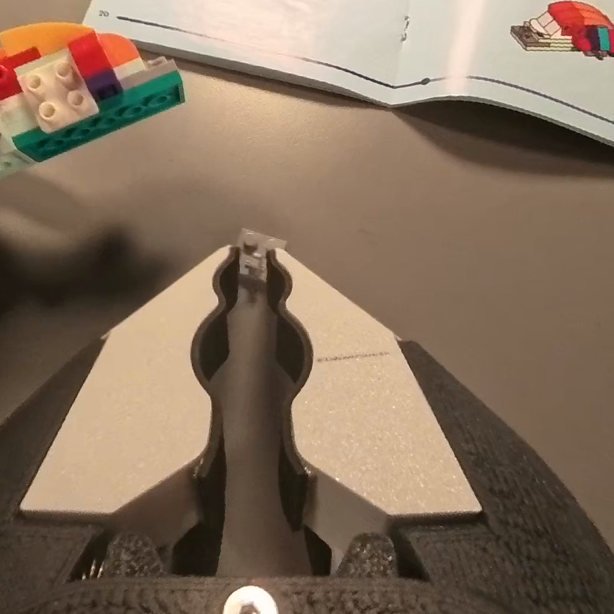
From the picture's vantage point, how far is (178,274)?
155mm

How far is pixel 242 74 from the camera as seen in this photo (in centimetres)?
18.0

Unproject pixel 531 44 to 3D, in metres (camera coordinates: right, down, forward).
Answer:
(0.084, -0.101, 0.185)

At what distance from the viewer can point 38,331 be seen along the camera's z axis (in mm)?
143

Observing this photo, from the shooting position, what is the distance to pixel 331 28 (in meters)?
0.19

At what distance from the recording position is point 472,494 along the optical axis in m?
0.07

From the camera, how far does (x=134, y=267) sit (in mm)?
153

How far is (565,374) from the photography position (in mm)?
166

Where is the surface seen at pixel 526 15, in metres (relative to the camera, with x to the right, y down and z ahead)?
(0.083, -0.114, 0.188)

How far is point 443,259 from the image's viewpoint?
0.17 metres

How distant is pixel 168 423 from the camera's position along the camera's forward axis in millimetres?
76

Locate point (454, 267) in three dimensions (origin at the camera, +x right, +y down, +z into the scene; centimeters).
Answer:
(5.1, -1.5, 17.1)
